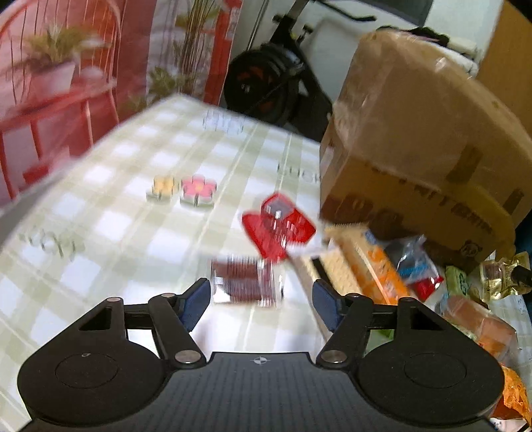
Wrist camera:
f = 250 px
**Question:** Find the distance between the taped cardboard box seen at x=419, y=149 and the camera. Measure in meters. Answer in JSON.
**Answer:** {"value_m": 0.20}

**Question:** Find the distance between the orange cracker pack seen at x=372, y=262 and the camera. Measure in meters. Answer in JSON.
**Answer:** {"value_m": 0.24}

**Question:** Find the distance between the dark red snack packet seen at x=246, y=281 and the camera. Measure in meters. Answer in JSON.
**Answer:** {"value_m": 0.23}

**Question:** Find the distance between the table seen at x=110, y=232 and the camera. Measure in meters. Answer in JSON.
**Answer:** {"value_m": 0.22}

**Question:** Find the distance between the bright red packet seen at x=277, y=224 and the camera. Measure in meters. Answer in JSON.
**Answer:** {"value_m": 0.27}

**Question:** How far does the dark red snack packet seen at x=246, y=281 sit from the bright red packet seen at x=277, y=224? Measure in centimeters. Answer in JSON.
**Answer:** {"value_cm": 8}

